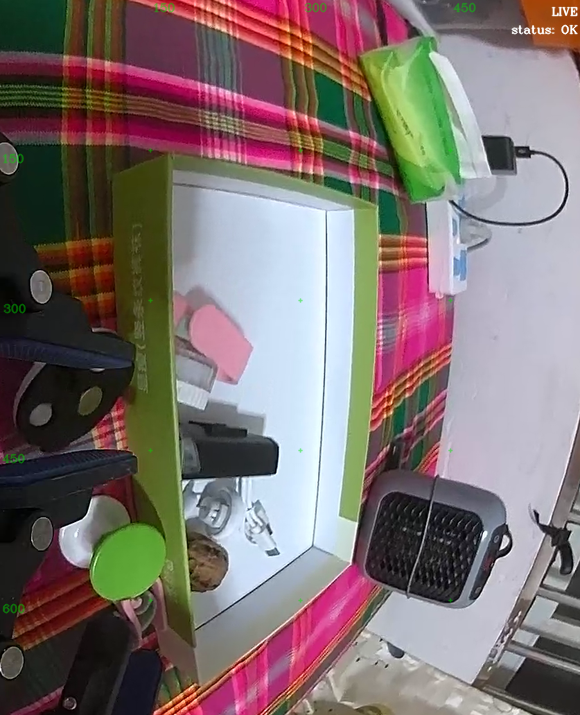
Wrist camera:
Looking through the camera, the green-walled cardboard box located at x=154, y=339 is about 0.13m away.
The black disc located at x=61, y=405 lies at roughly 0.12m from the camera.
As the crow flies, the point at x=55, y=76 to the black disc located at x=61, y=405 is 0.12m.
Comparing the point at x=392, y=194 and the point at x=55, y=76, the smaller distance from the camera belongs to the point at x=55, y=76.
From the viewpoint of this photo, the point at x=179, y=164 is 0.13m away.
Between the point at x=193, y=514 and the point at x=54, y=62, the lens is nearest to the point at x=54, y=62.
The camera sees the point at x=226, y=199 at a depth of 0.19m.
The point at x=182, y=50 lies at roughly 0.15m from the camera.
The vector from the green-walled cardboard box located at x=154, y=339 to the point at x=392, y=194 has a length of 0.27m.
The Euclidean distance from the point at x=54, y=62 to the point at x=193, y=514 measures 0.21m.
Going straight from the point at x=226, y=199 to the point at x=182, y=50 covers 0.08m.
